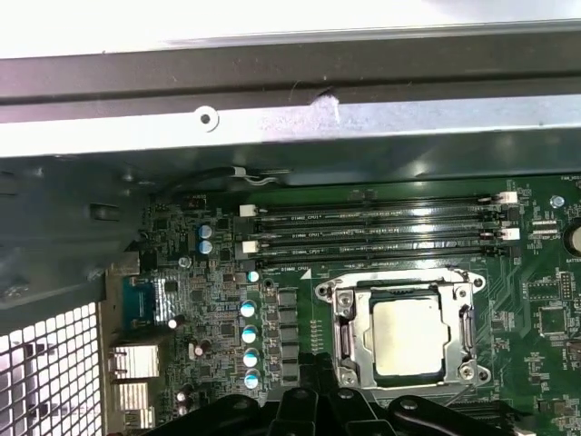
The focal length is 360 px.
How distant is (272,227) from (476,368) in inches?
5.74

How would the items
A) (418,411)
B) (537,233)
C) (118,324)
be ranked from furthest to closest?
1. (537,233)
2. (118,324)
3. (418,411)

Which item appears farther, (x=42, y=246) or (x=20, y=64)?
(x=42, y=246)

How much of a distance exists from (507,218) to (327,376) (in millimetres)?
142

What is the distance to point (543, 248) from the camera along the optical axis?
217mm

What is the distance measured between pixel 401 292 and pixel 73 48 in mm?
193

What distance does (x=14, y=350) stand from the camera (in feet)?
0.407

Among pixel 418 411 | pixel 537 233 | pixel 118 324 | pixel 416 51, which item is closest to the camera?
pixel 416 51

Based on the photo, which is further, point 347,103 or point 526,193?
point 526,193

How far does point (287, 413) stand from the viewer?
96 mm

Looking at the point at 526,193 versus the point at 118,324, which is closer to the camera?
the point at 118,324

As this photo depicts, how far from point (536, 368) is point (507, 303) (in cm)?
4.3

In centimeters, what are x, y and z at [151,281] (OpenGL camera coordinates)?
(-8.3, -3.5, -21.3)

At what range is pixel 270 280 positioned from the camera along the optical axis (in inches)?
8.46

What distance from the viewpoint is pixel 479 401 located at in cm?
21.4

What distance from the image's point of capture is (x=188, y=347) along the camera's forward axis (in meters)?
0.213

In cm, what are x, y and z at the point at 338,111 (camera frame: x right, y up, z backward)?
(0.9, 2.1, -6.9)

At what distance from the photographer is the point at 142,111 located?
2.70 inches

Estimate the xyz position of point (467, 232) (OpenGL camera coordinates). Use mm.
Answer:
(106, -6, -213)

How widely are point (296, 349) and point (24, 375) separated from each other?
0.422 feet

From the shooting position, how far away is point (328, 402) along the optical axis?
108 millimetres

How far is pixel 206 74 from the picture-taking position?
0.068 metres

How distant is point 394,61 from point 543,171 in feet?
0.637
